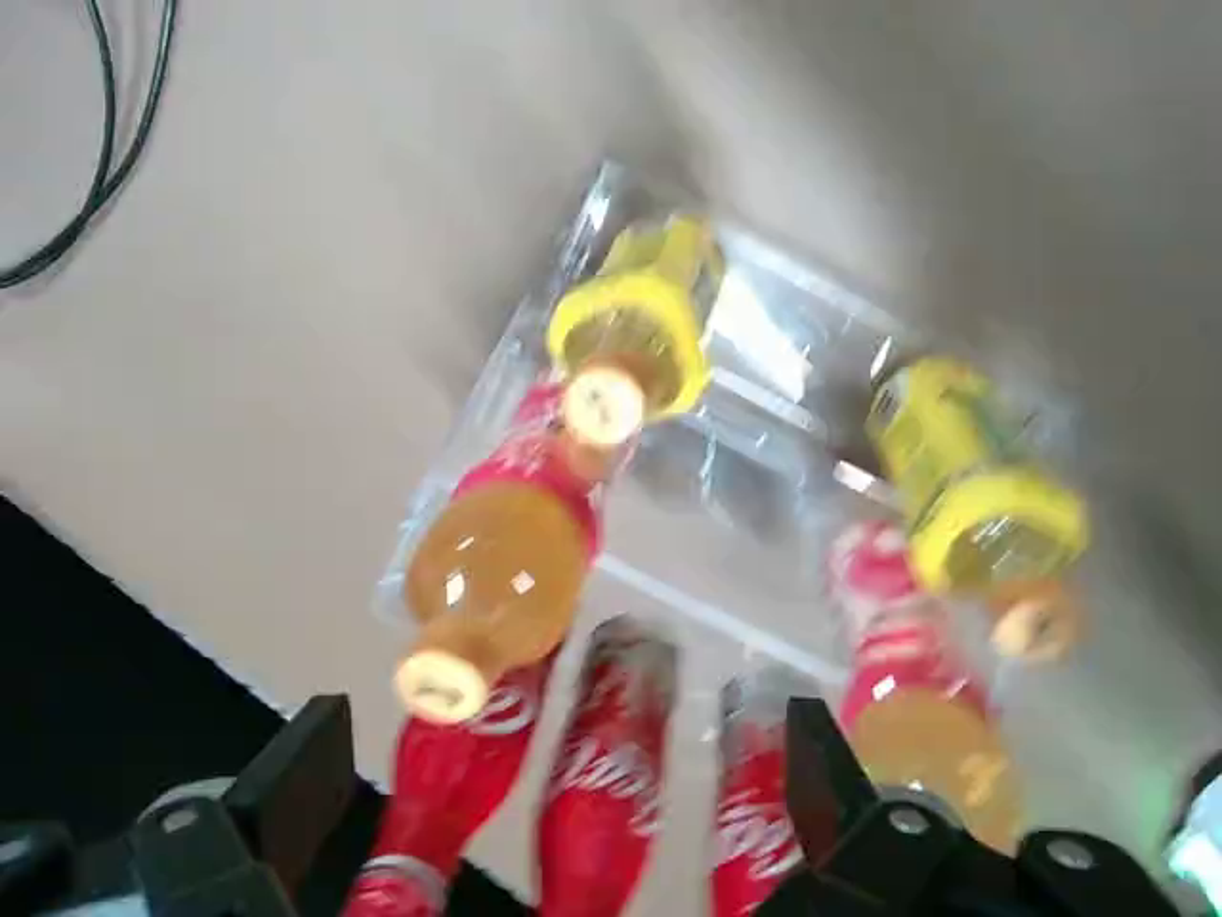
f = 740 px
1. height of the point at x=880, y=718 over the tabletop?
Measured up from the tabletop, the point at x=880, y=718 is at 219 millimetres.
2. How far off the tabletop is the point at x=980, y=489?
Relative to the tabletop, the height of the point at x=980, y=489 is 165 millimetres.
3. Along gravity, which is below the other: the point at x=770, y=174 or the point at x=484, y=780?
Of the point at x=770, y=174 and the point at x=484, y=780, the point at x=770, y=174 is lower.
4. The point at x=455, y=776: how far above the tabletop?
The point at x=455, y=776 is 277 millimetres above the tabletop.
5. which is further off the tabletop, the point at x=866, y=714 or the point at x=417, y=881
The one that's higher is the point at x=417, y=881.
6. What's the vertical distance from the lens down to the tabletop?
The lens's height over the tabletop is 456 millimetres.
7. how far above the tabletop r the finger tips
The fingertips are 346 millimetres off the tabletop.
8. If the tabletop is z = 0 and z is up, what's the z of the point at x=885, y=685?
The point at x=885, y=685 is 204 millimetres above the tabletop.
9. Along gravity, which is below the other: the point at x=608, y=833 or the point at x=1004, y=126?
Of the point at x=608, y=833 and the point at x=1004, y=126, the point at x=1004, y=126 is lower.
